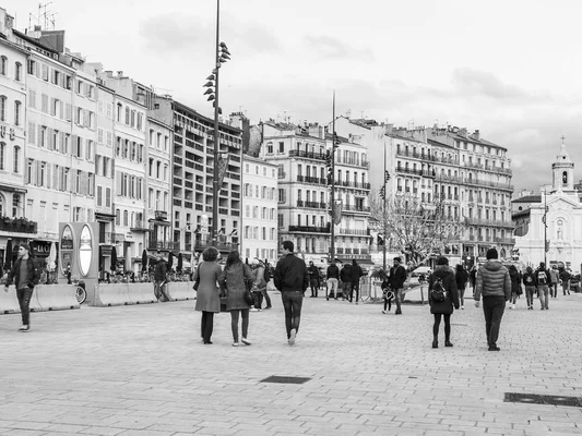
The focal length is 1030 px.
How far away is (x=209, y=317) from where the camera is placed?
17.7 m

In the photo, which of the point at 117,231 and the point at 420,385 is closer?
the point at 420,385

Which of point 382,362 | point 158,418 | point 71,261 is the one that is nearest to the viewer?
point 158,418

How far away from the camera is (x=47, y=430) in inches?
330

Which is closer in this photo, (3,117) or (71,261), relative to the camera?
(71,261)

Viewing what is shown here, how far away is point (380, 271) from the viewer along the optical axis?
51119 millimetres

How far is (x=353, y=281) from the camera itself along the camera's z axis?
1583 inches

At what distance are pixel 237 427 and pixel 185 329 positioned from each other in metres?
13.2

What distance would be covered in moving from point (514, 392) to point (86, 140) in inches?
2462

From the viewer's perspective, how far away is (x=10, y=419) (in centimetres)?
890

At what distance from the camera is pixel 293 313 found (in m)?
17.7

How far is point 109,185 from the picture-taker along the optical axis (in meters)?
75.5

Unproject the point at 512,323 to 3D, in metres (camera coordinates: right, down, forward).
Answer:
(5.76, 2.74, 26.84)

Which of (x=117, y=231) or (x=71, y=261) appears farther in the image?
(x=117, y=231)

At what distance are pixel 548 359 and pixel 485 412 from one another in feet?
20.9

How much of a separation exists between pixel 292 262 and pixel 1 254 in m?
45.7

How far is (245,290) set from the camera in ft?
56.9

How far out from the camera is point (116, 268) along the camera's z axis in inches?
2721

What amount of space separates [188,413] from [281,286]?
8070 mm

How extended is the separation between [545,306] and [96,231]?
15.9 metres

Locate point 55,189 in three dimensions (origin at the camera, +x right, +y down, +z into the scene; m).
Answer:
(-15.19, -1.86, 66.76)

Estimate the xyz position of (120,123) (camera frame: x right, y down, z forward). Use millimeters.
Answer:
(-12675, -7028, 77117)

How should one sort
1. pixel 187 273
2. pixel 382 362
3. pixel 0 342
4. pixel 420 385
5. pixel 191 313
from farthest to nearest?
pixel 187 273 > pixel 191 313 > pixel 0 342 > pixel 382 362 > pixel 420 385
